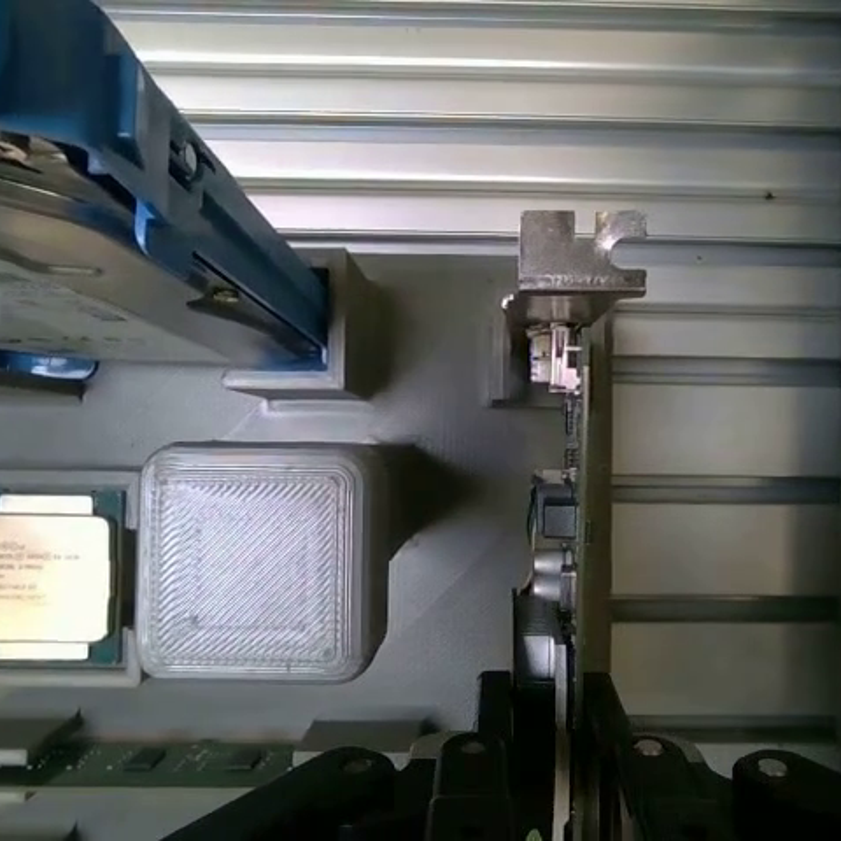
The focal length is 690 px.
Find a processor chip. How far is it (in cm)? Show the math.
Pixel: (39, 568)
Endpoints: (39, 515), (39, 642)
Size in pixels = 642 - 515 = 127 px
Real size ~ 3.7 cm
Distance = focal length * real size / size in pixels = 690 * 3.7 / 127 = 20.1 cm
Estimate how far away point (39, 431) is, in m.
0.217
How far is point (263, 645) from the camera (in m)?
0.078
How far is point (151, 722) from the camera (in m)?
0.214
